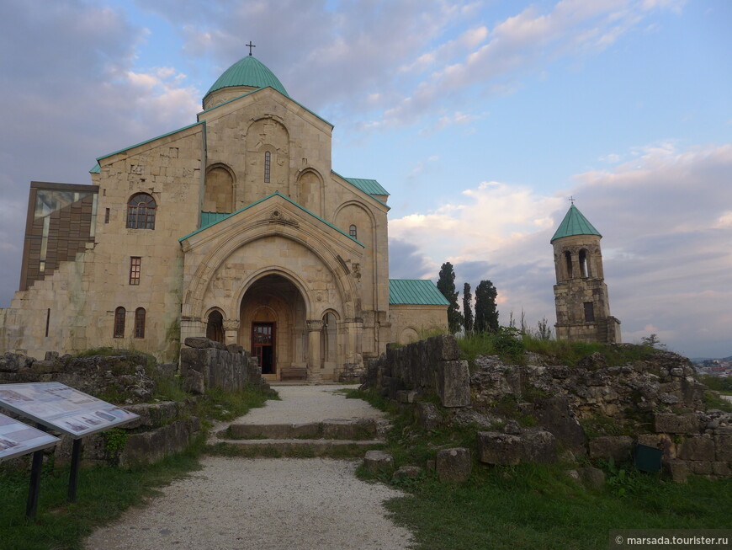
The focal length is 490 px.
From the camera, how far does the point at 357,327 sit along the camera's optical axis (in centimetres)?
2003

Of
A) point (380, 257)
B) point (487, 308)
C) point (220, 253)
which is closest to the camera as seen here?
point (220, 253)

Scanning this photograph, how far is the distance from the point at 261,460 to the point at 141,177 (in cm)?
1680

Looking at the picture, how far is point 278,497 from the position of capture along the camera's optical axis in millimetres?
5367

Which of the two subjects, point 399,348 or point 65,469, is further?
point 399,348

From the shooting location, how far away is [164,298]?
768 inches

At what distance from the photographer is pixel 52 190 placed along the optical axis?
65.3 ft

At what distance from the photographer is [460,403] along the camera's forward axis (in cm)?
683

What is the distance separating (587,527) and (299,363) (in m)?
18.8

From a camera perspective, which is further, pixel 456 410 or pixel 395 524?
pixel 456 410

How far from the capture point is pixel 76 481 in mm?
4523

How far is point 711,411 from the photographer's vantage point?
6914 mm

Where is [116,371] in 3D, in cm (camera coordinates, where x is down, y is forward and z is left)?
(135, 687, 352)

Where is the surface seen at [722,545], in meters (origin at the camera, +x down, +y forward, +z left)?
(2.47, 4.45, -3.26)

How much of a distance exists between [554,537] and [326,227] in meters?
17.3

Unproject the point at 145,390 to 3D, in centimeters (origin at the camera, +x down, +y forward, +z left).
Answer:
(161, 680, 309)

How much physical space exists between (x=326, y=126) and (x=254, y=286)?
30.4 feet

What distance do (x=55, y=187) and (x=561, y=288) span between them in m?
31.6

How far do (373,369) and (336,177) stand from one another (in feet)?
45.5

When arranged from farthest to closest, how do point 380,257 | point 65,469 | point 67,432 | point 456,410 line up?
point 380,257 > point 456,410 > point 65,469 > point 67,432

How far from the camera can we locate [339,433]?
8.20 meters

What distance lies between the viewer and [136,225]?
2006 centimetres

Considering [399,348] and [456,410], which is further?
[399,348]
